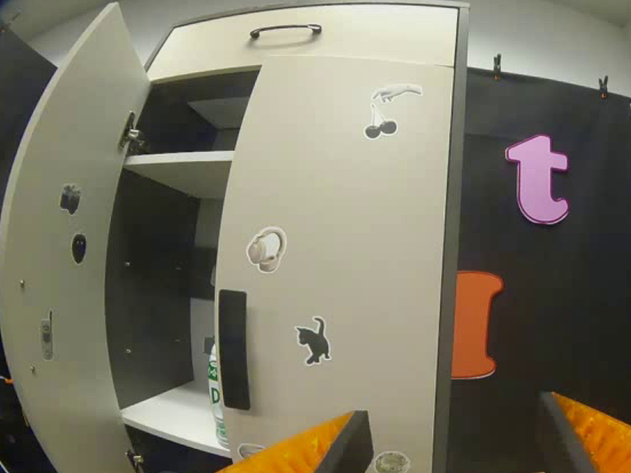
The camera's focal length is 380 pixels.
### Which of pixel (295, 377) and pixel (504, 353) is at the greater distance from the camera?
pixel (504, 353)

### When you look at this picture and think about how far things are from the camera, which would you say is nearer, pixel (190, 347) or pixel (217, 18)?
pixel (217, 18)

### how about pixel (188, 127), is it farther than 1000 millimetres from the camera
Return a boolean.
false

